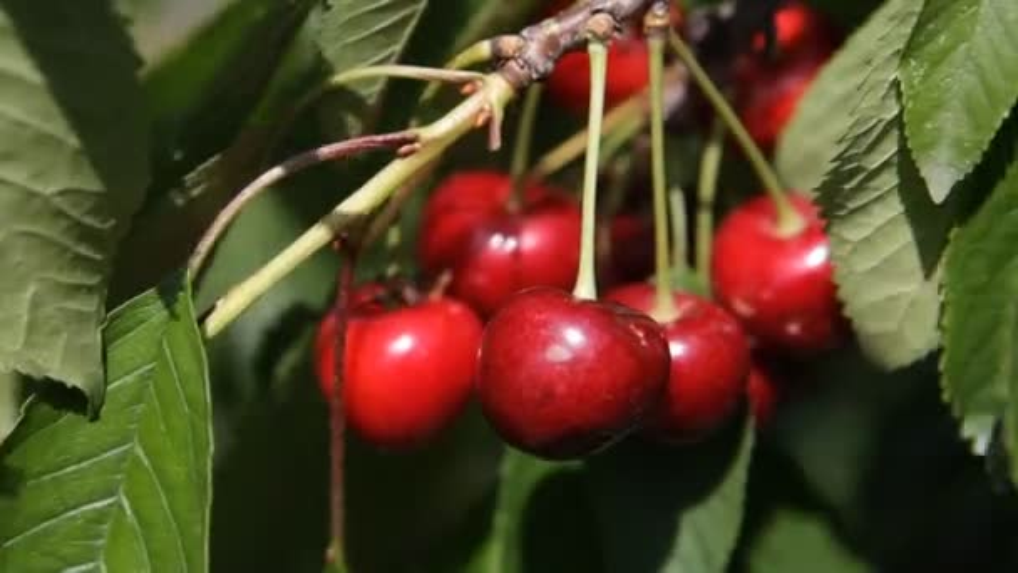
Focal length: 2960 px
What's the depth to the red cherry near [568, 372]? Tell me briefly. -> The red cherry near [568, 372] sits about 0.371 m away.
Hey, how wide's the red cherry near [568, 372]? Tell me briefly. -> Somewhere near 0.024 m.
Let me know the length of the green stem near [360, 201]. Tell me briefly. -> Roughly 0.050 m at its longest.
